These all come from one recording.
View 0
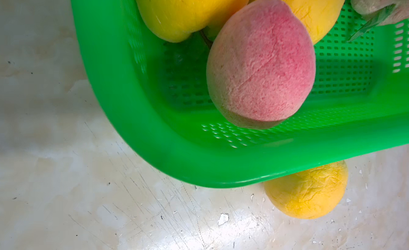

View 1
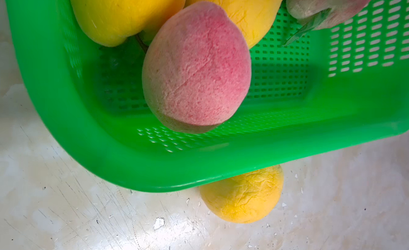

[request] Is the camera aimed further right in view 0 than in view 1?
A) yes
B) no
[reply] B
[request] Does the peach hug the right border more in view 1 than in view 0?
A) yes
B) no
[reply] B
